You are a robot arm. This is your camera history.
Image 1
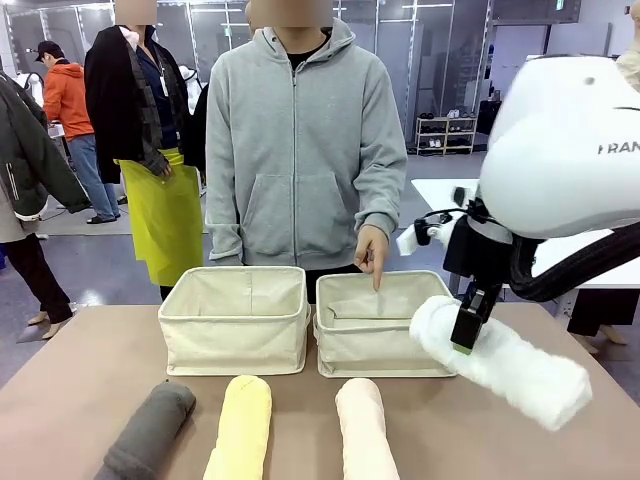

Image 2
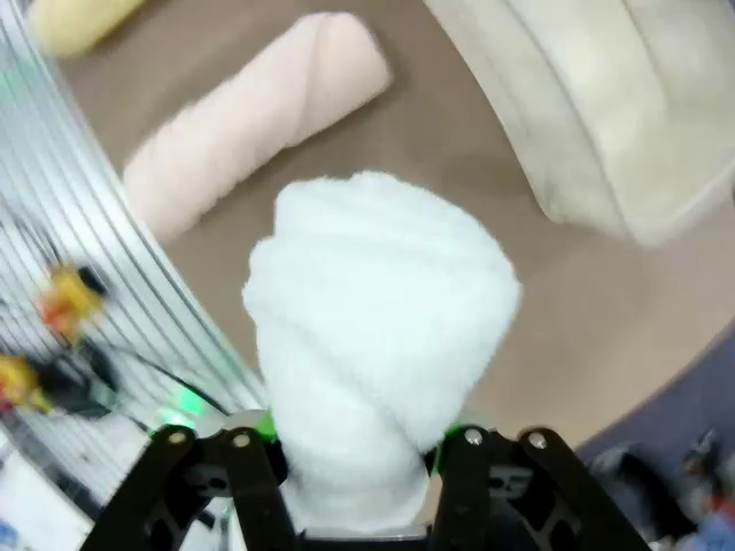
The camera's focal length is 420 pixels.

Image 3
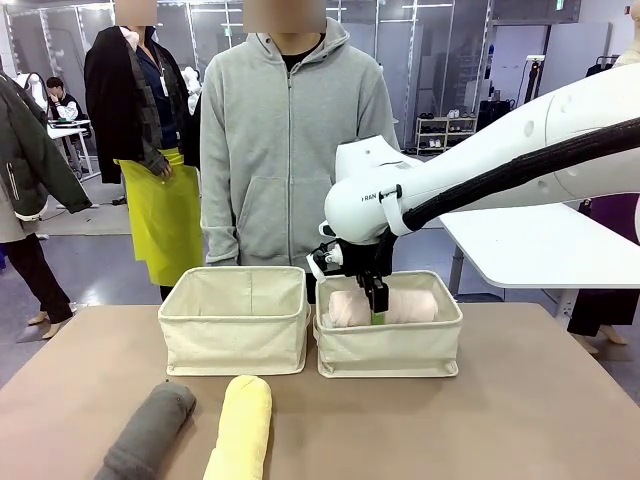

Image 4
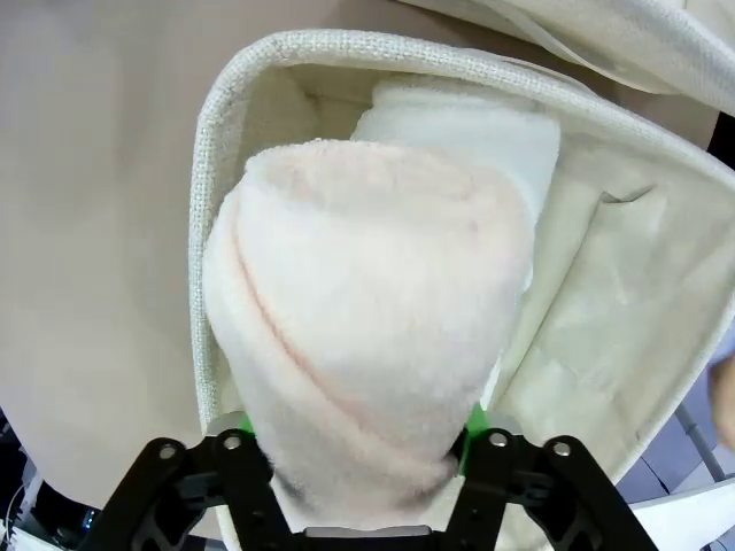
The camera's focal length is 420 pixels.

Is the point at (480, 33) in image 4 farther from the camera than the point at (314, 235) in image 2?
Yep
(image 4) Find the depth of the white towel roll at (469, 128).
127mm
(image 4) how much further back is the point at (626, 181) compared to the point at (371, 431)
106mm
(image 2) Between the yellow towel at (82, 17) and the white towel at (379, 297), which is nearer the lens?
The white towel
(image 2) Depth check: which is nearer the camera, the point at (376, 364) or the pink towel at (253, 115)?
The point at (376, 364)
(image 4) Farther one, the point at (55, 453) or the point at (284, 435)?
The point at (55, 453)
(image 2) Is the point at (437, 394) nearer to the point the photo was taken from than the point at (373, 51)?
Yep
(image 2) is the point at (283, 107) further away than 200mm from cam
Yep
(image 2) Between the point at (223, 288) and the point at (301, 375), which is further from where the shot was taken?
The point at (223, 288)
